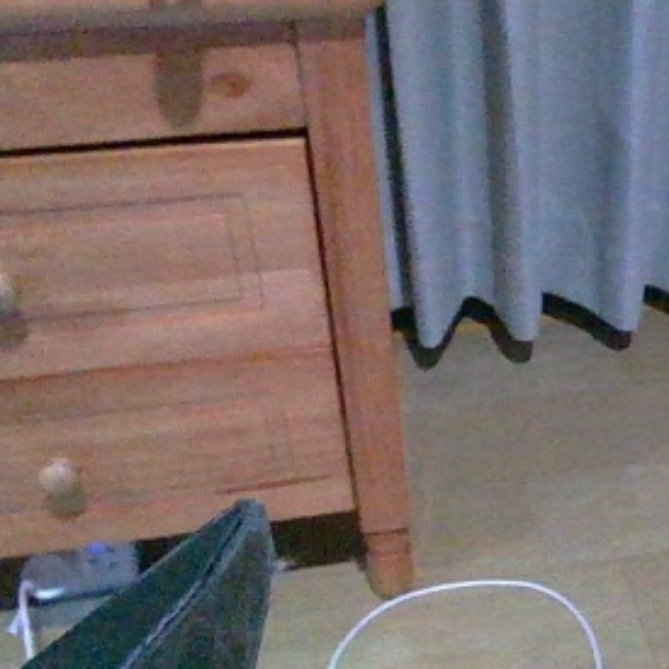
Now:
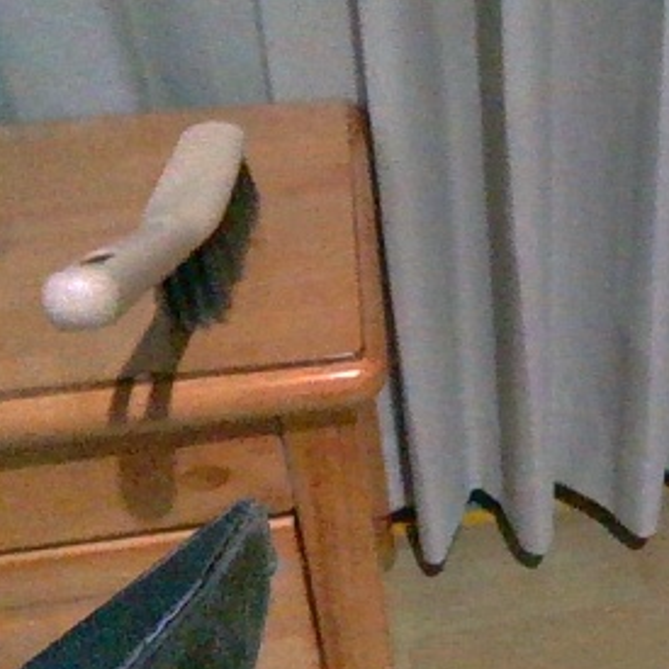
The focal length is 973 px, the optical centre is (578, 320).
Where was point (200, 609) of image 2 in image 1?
on the gripper
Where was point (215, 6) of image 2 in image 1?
out of view
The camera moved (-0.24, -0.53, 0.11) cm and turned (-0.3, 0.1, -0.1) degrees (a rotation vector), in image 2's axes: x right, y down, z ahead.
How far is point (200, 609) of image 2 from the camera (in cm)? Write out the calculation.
In image 1: it moves with the camera, so can't triangulate
Estimated depth ≈ 8.4 cm
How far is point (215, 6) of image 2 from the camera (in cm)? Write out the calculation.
In image 1: out of view, so can't triangulate
Estimated depth ≈ 75.6 cm
